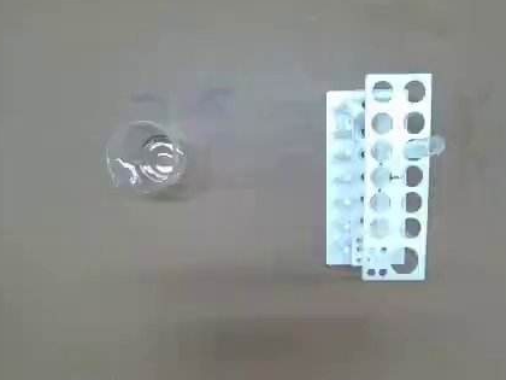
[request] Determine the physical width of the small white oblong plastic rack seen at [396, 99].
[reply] 6.9 cm
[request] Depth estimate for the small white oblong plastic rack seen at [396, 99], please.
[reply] 48.7 cm
